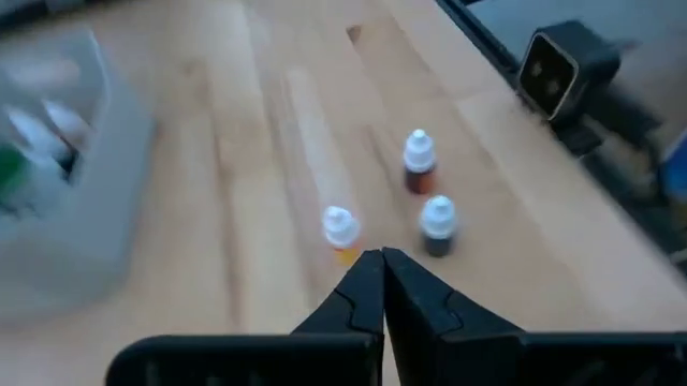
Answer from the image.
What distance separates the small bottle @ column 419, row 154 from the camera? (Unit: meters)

0.20 m

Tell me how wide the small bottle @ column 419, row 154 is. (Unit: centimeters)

2 cm

